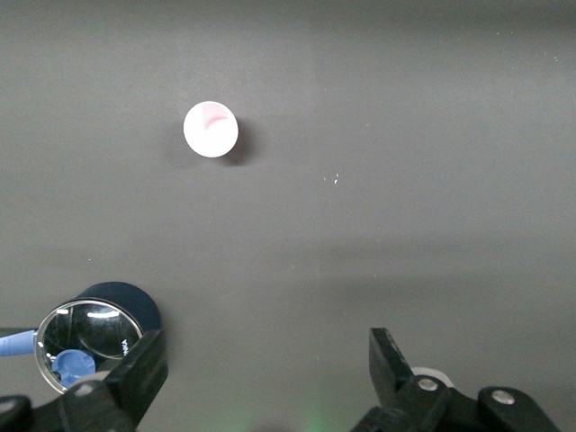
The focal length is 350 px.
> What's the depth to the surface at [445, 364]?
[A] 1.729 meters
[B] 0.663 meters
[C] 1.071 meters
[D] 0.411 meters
B
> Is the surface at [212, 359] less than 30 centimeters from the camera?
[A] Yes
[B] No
B
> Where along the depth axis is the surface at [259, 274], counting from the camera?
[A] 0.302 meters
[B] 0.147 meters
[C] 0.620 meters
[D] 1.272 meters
C
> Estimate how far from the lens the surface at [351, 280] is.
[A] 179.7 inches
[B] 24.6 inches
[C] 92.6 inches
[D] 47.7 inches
B
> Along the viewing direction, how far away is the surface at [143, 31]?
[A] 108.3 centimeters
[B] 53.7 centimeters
B
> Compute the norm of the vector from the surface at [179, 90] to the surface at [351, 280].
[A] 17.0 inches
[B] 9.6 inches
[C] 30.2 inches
A
